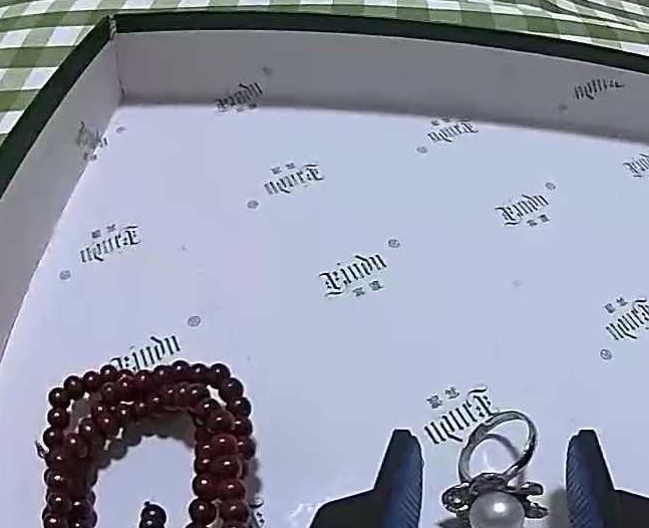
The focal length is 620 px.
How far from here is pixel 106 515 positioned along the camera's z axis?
122 millimetres

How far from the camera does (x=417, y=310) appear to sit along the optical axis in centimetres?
15.8

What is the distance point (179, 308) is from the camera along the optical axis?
0.520 ft

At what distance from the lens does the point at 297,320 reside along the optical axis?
15.6 centimetres

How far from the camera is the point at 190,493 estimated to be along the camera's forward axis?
0.412ft

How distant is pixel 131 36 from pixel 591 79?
16.4 centimetres

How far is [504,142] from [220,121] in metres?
0.099

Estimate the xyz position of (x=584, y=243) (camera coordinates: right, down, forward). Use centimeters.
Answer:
(7.7, -0.7, 17.4)

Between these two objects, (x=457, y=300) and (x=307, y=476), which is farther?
(x=457, y=300)

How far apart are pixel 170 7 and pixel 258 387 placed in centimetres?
20.1

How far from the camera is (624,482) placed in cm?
12.3

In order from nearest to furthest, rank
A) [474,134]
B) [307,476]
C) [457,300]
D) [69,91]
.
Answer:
1. [307,476]
2. [457,300]
3. [69,91]
4. [474,134]

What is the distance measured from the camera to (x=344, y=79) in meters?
0.209

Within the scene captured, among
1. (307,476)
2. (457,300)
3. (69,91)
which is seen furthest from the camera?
(69,91)

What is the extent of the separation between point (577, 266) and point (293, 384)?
3.47 inches

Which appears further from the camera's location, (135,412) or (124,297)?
(124,297)

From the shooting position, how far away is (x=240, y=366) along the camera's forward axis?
0.147m

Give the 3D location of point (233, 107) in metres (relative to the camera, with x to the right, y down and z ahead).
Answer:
(-0.034, -0.055, 0.216)

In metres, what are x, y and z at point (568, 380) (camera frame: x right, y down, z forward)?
(0.060, 0.029, 0.143)

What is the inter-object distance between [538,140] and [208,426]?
15.2 centimetres

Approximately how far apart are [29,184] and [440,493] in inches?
5.39

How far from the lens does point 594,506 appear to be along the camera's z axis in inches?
3.32

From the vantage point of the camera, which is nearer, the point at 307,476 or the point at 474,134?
the point at 307,476
